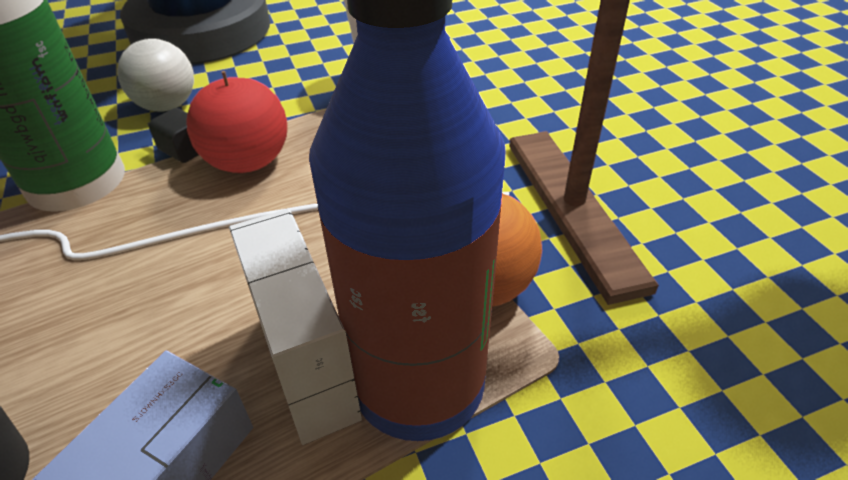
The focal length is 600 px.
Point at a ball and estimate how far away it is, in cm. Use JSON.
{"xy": [155, 75], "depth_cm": 46.1}
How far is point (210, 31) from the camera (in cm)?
53.9
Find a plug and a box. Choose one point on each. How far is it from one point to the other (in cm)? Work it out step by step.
Plug: pixel (173, 135), depth: about 42.4 cm
Box: pixel (298, 325), depth: about 24.1 cm
Offset in the image plane: about 16.8 cm
Depth offset = 42.4 - 24.1 = 18.3 cm
Total distance = sqrt(offset in the image plane^2 + depth offset^2) = sqrt(16.8^2 + 18.3^2) = 24.8 cm
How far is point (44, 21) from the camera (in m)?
0.346
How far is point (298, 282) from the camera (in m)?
0.257
